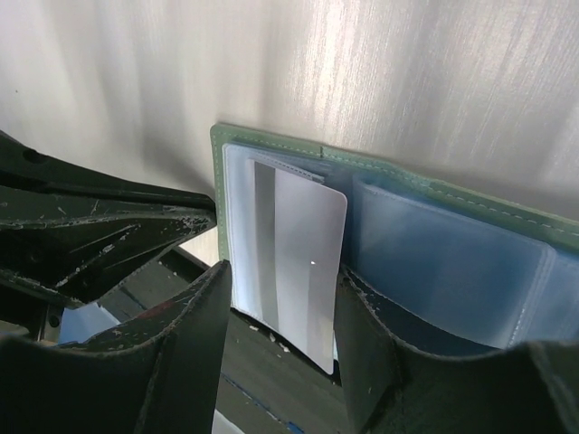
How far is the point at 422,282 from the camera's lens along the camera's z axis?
0.397 feet

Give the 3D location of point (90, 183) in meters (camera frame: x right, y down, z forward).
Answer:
(-0.087, -0.016, 0.154)

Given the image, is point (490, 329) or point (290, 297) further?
point (290, 297)

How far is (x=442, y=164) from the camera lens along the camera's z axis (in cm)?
10.7

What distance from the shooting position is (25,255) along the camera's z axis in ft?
0.498

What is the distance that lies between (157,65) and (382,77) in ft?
0.372

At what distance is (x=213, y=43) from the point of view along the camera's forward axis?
0.470 ft

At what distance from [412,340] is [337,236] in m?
0.061

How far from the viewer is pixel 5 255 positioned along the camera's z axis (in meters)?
0.144

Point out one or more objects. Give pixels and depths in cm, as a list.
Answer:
- light-grey credit card (303, 244): 14.3 cm

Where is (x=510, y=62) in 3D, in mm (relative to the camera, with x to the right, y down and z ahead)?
(56, -40, 88)

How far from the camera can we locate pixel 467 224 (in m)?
0.105

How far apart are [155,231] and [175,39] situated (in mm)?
88

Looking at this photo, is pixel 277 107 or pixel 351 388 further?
pixel 277 107

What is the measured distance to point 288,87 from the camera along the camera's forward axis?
130mm

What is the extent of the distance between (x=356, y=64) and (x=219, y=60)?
62 mm

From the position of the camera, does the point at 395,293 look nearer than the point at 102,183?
Yes

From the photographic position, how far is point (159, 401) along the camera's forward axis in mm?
63
